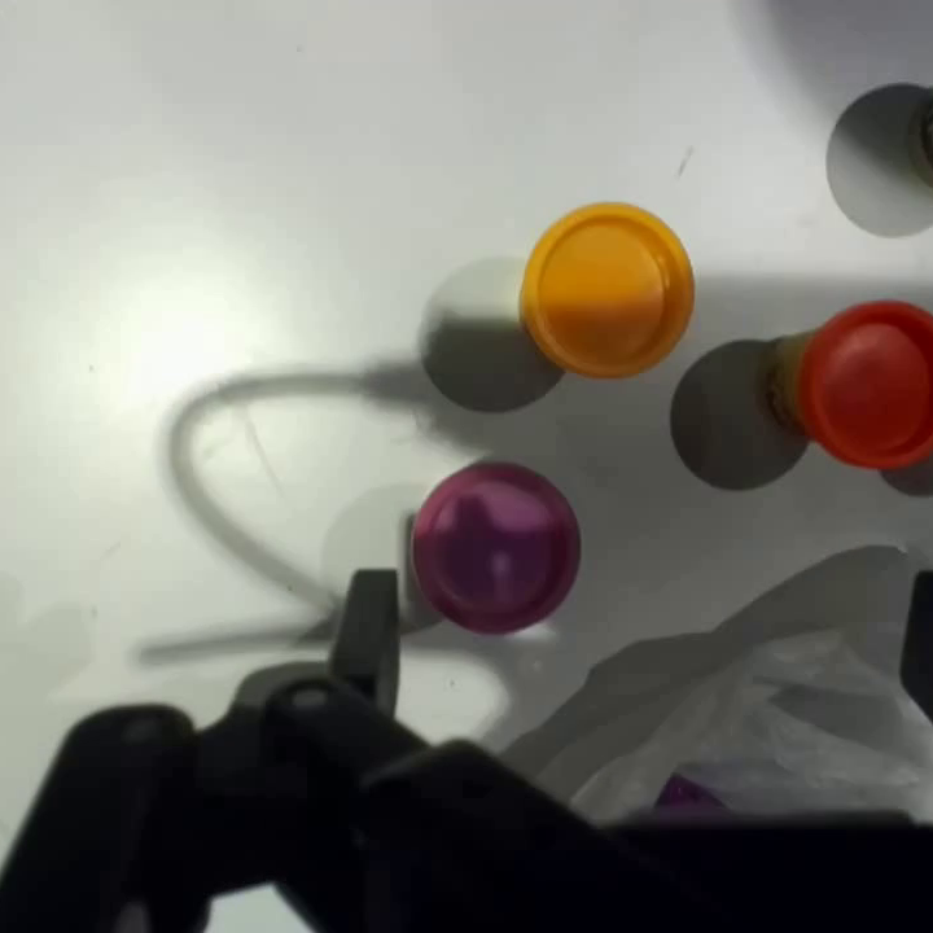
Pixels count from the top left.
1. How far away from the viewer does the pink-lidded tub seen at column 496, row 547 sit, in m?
0.284 meters, roughly.
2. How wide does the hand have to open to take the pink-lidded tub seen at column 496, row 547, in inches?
Maybe 2.1 inches.
